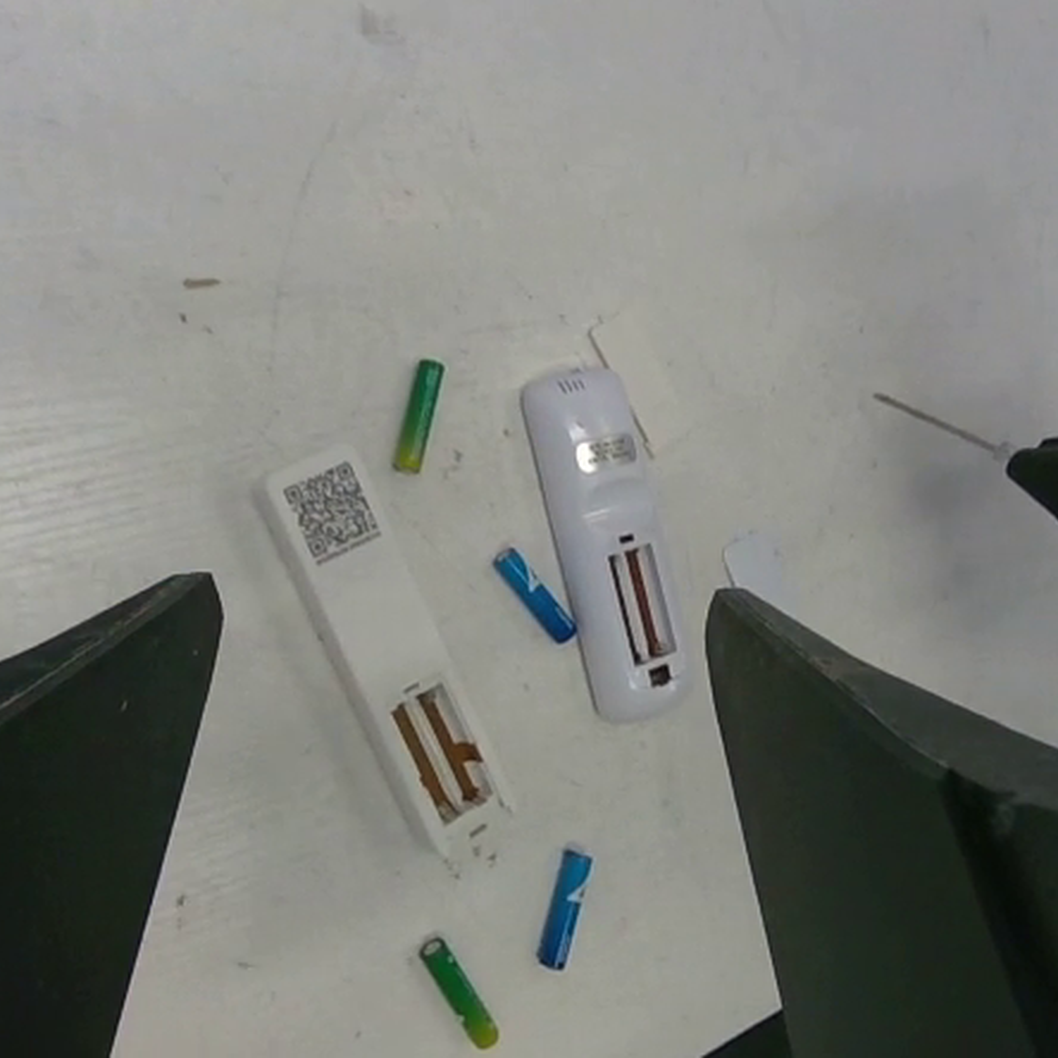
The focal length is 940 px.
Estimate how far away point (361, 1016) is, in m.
0.329
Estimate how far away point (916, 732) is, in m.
0.087
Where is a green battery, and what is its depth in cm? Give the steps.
Location: (430, 372)
Edges: (405, 472), (432, 361)
Size in pixels = sqrt((432 - 405)^2 + (472 - 361)^2) = 114 px
True size: about 4.3 cm
Distance from the camera = focal length * true size / size in pixels = 940 * 4.3 / 114 = 35.5 cm
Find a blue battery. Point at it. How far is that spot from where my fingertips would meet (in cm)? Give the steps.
Where the fingertips would meet: pixel (459, 605), depth: about 14.9 cm
Blue battery: pixel (508, 563), depth: about 36.4 cm
Forward = object depth - fingertip depth = 36.4 - 14.9 = 21.5 cm
Right of the fingertips: about 1.2 cm
Down from the fingertips: about 0.9 cm
Distance = sqrt(forward^2 + right^2 + down^2) = sqrt(21.5^2 + 1.2^2 + 0.9^2) = 21.6 cm
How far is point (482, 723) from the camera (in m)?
0.360
